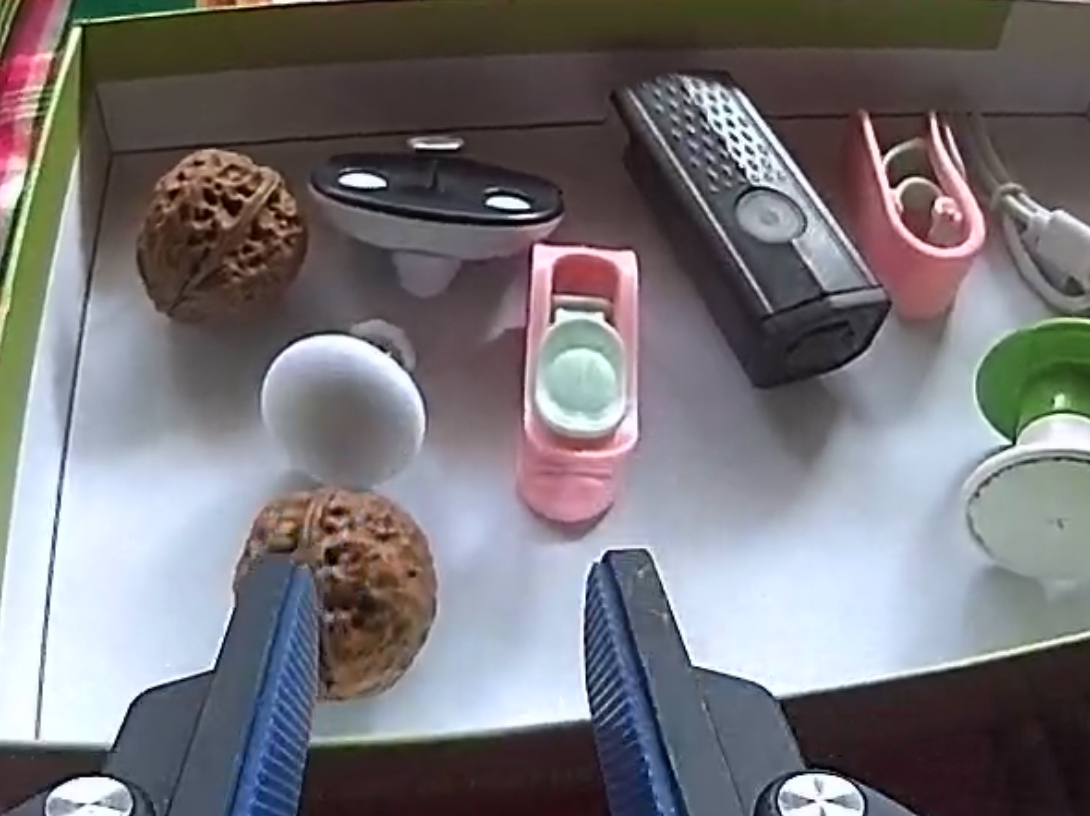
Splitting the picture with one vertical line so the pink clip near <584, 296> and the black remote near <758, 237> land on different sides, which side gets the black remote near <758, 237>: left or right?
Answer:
Right
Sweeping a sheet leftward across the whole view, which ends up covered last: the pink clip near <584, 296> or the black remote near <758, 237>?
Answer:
The pink clip
